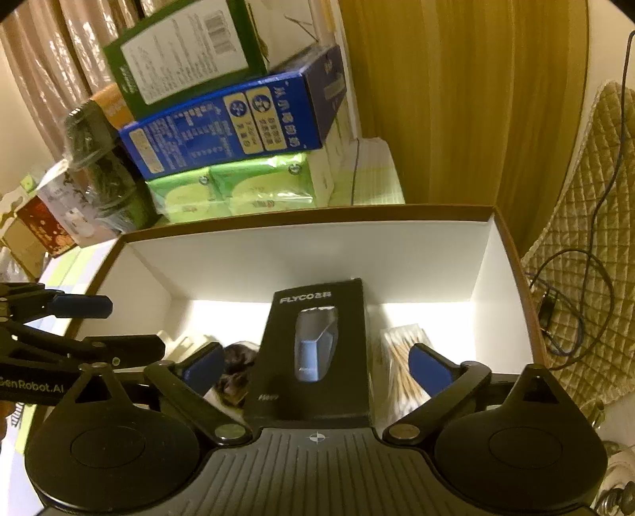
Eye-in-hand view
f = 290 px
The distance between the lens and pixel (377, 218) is 7.8 in.
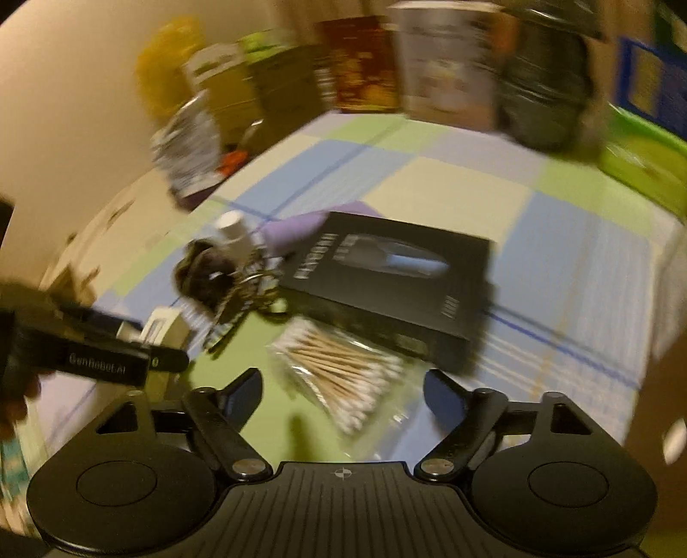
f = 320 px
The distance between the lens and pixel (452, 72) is 12.6 in.
